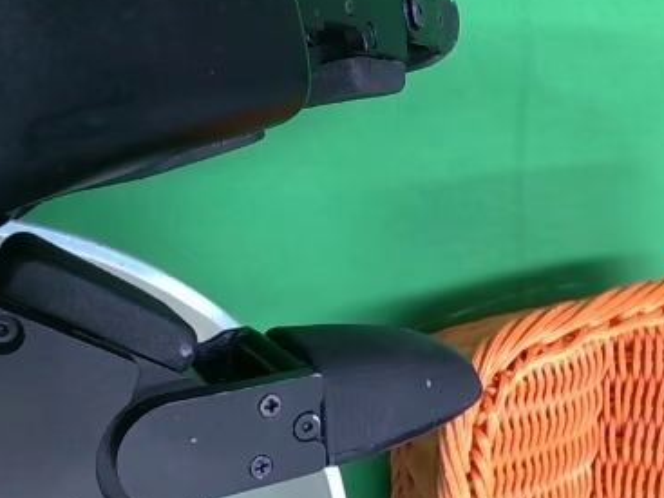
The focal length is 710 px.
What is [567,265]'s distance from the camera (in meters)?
0.339

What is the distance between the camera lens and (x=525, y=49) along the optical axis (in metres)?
0.301

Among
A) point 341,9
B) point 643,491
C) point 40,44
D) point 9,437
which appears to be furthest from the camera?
point 643,491

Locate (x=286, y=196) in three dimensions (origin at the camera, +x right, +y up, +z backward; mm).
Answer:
(-17, 19, -263)

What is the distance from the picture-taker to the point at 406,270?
296 mm

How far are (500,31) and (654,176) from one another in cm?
12.3

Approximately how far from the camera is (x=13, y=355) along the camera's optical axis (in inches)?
3.56

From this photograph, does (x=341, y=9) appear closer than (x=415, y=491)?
Yes

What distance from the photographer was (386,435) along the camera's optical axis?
0.387 feet

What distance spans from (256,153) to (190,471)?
0.538 feet

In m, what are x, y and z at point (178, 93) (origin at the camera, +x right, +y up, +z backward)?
(-0.017, 0.018, -0.082)

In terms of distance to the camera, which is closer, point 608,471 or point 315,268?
point 315,268

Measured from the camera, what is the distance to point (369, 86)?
0.146m

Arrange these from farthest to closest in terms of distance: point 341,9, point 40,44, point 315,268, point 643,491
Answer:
point 643,491
point 315,268
point 341,9
point 40,44

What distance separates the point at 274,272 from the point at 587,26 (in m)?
0.174

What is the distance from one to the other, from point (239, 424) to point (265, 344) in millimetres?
19

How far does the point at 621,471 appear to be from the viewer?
353 mm

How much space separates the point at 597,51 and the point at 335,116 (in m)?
0.134

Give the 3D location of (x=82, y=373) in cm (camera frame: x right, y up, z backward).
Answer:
(-3.4, -1.7, -9.4)

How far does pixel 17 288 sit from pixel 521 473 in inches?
11.14

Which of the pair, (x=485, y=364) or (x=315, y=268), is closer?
(x=485, y=364)

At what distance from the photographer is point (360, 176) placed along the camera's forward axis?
27.6 cm

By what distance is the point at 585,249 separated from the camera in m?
0.343
